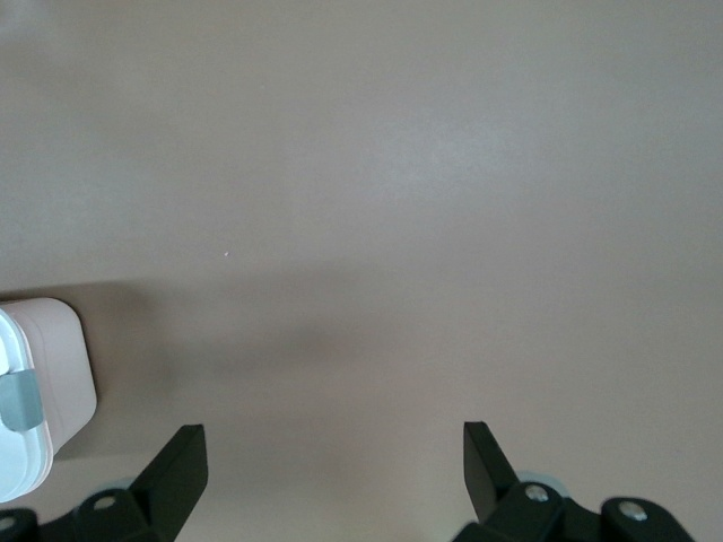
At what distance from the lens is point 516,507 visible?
0.10 m

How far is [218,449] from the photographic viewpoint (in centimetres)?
65.2

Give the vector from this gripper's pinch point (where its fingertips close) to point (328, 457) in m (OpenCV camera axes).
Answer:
(-0.043, 0.217, 0.487)

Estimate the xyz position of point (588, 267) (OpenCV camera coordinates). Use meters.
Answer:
(0.309, -0.008, 0.600)

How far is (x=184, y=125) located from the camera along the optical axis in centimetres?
57.9

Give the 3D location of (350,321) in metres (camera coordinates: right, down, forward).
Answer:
(-0.019, 0.068, 0.618)

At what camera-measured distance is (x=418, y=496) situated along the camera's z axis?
0.66 m

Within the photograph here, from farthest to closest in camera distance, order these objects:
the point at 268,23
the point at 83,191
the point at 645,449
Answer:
1. the point at 645,449
2. the point at 83,191
3. the point at 268,23

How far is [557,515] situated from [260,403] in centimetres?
59.0

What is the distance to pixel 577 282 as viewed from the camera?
604mm

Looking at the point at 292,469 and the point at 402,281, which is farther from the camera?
the point at 292,469

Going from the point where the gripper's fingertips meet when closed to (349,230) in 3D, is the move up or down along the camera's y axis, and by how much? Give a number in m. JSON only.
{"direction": "up", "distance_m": 0.117}

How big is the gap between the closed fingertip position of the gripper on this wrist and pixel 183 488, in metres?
0.06

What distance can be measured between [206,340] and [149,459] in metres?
0.21

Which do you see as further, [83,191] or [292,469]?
[292,469]

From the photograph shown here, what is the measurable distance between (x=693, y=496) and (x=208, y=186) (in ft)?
2.75

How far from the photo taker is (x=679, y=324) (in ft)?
2.00

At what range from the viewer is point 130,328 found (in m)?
0.62

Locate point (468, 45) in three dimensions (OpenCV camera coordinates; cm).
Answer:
(13.4, -29.2, 55.8)

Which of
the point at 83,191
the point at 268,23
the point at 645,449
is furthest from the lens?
the point at 645,449

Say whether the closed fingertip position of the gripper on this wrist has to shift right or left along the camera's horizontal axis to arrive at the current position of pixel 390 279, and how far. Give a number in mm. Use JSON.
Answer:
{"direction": "right", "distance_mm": 47}

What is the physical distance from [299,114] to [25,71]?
36.6cm

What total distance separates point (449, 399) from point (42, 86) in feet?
2.30

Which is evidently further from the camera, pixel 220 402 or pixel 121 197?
pixel 220 402

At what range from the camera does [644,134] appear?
57.1 centimetres

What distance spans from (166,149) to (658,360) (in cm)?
74.6

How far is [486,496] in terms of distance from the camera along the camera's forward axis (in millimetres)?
132
